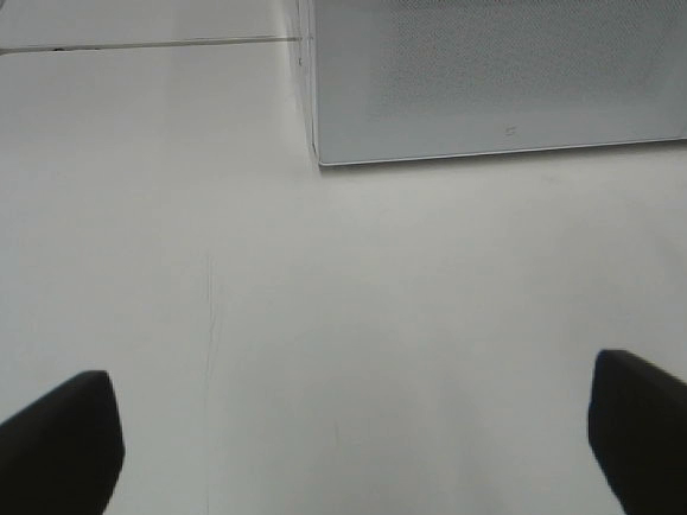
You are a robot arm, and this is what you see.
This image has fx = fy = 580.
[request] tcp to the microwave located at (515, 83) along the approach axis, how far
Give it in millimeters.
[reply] Around 410 millimeters.
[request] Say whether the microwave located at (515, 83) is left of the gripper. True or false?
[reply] False.
